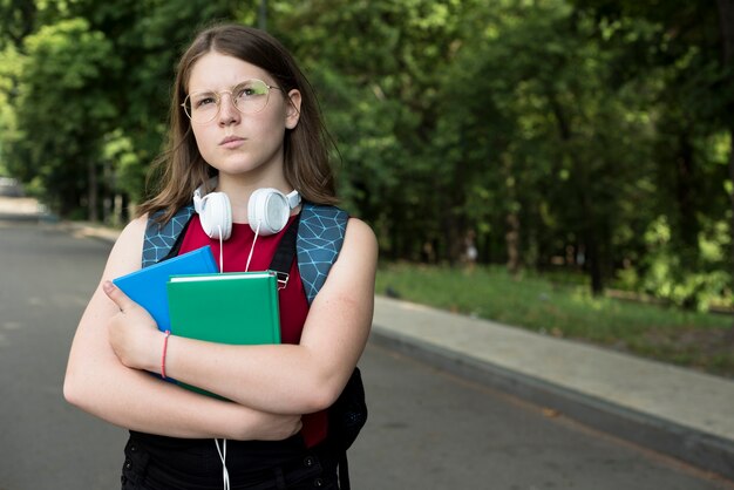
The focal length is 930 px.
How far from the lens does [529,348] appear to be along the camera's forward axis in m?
9.55

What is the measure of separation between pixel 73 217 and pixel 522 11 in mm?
42898

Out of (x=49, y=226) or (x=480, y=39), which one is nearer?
(x=480, y=39)

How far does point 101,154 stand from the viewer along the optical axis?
3472 centimetres

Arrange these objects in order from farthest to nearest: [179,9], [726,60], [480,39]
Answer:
1. [480,39]
2. [179,9]
3. [726,60]

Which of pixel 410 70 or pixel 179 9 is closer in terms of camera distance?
pixel 179 9

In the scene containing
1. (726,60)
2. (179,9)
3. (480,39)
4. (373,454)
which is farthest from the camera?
(480,39)

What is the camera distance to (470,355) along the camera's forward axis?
355 inches

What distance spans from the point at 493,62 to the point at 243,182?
22603mm

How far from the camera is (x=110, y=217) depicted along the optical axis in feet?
181

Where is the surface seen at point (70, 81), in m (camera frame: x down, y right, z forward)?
(-3.86, -6.99, 22.06)

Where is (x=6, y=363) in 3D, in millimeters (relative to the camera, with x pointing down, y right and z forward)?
(1140, -3453, 8953)

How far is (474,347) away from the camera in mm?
9594

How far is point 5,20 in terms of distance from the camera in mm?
26625

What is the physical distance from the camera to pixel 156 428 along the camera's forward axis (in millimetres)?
1623

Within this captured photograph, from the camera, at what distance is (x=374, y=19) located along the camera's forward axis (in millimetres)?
25250

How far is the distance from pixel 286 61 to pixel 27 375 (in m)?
7.33

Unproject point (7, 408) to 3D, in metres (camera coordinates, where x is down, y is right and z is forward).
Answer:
(1.25, -2.74, 7.13)

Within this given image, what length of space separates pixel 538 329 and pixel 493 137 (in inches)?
622

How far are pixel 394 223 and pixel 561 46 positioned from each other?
790 inches

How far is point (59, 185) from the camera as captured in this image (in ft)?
209

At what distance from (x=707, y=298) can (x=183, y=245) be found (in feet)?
83.8

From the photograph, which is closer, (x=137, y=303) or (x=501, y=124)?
(x=137, y=303)
